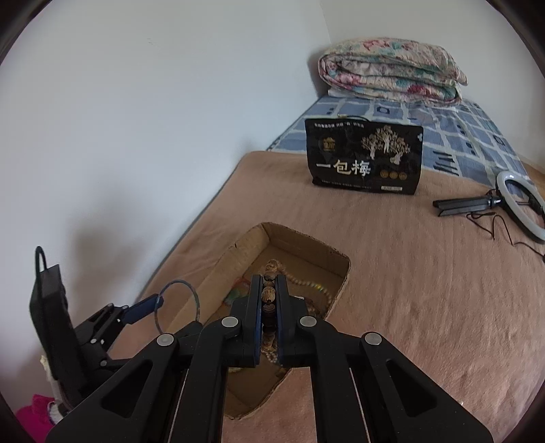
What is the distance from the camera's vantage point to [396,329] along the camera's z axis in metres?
0.222

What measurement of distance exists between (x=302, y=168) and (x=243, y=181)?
0.155 meters

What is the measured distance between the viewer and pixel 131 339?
12.32 inches

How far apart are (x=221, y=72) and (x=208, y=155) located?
234 millimetres

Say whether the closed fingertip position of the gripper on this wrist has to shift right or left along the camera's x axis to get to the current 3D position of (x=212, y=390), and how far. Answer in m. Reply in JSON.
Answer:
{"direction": "left", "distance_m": 0.017}

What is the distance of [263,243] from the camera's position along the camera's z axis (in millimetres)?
361

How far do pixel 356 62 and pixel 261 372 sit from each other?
110.4 centimetres

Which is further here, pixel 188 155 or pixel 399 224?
pixel 188 155

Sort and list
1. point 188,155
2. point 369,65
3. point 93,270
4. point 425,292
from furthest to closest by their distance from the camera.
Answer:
point 369,65
point 188,155
point 93,270
point 425,292

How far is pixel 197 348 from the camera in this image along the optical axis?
0.062 meters

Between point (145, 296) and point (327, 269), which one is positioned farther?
point (145, 296)

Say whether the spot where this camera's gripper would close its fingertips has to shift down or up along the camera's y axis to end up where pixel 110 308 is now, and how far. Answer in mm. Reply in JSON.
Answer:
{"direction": "down", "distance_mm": 59}

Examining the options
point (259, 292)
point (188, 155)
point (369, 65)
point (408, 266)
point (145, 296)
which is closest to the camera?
point (259, 292)

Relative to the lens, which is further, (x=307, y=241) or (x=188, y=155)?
(x=188, y=155)

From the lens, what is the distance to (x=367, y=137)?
329mm

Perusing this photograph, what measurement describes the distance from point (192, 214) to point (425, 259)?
501 mm

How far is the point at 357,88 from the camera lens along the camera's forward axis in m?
0.760

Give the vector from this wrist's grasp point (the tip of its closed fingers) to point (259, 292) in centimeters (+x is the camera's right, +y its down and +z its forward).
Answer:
(-0.6, -0.3, -2.6)

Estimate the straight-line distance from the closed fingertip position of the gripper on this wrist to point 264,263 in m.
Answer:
0.222

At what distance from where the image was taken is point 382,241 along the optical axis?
0.318m

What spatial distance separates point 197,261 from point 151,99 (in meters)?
0.347

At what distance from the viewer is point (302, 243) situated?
0.308 m

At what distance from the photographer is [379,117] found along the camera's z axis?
0.628 meters

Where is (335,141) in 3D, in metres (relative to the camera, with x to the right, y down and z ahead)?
(0.127, -0.162, 0.362)

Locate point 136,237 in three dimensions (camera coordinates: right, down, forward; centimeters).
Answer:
(-27.4, 2.2, 37.2)

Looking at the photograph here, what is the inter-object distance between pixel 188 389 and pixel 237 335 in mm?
34

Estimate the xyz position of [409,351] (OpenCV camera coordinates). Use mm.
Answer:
(187, 166, 194)
